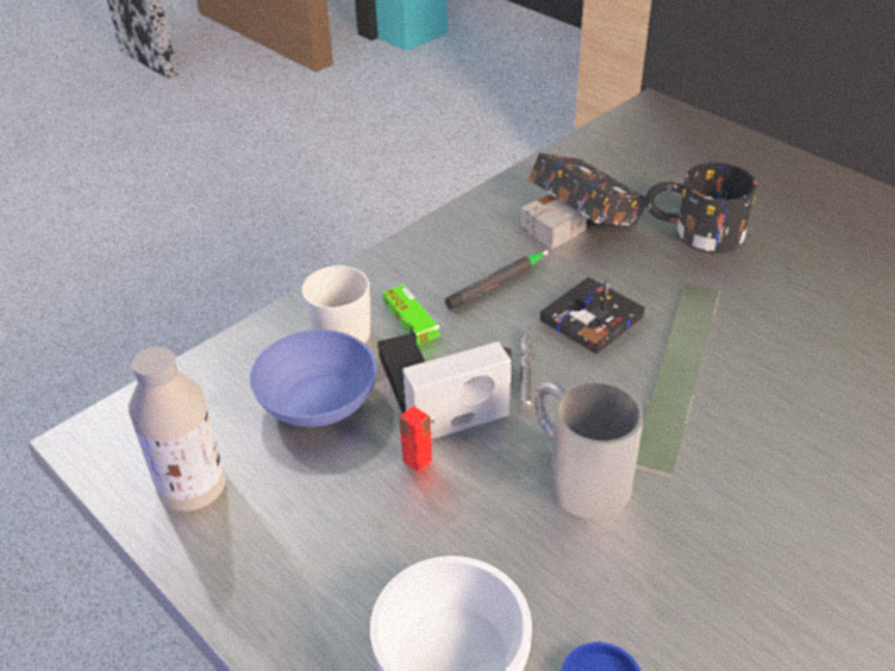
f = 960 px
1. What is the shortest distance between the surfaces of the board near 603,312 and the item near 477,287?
0.058 meters
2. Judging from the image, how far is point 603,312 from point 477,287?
0.127 meters
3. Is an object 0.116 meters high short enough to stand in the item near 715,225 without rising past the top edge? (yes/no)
no
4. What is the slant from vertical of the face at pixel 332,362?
48 degrees
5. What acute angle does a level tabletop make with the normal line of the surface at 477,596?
22 degrees
